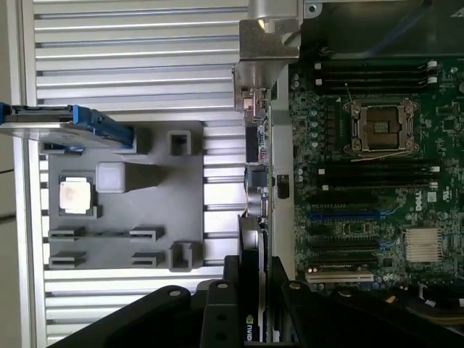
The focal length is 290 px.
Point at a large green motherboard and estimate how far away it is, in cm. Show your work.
Position in the image: (379, 123)
Edge pixels: (376, 60), (381, 287)
Apparent span = √((381 − 376)² + (287 − 60)²) = 227 px
Real span ≈ 30.1 cm
Distance = focal length × real span ÷ apparent span = 290 × 30.1 ÷ 227 = 38.5 cm
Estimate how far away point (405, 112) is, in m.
0.373
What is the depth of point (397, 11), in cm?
25.6
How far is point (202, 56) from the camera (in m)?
0.399
